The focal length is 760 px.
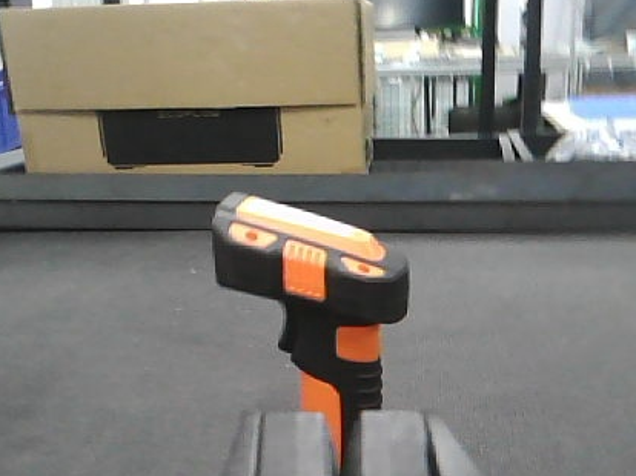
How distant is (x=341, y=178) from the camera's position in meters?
1.012

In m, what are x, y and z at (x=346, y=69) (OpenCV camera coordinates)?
(0.038, -0.221, 1.013)

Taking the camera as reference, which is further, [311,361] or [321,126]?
[321,126]

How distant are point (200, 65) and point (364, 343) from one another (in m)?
0.735

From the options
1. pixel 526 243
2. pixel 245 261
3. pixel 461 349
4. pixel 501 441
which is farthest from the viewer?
pixel 526 243

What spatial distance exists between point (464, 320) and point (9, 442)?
0.397 metres

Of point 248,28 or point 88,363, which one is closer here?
point 88,363

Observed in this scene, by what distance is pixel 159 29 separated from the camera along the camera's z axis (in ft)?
3.339

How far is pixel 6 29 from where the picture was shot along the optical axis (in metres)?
1.047

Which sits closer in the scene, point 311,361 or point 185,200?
point 311,361

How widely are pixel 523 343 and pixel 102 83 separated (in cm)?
68.1

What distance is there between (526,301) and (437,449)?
67.9 cm

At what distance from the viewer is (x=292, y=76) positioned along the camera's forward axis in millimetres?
1021

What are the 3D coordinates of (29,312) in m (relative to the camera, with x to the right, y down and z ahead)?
(-0.289, 0.076, 0.778)

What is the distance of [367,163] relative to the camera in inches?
42.72

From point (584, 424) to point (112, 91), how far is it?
2.531 ft

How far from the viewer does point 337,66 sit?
1.010m

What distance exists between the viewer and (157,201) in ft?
3.410

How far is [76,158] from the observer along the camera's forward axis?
3.617ft

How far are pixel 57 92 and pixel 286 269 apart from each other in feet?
2.696

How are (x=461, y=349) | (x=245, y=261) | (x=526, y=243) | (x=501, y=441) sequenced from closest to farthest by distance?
(x=245, y=261) < (x=501, y=441) < (x=461, y=349) < (x=526, y=243)

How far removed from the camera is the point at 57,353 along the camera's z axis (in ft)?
2.214

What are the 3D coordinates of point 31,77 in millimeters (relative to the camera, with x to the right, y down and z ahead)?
(-388, -218, 1065)
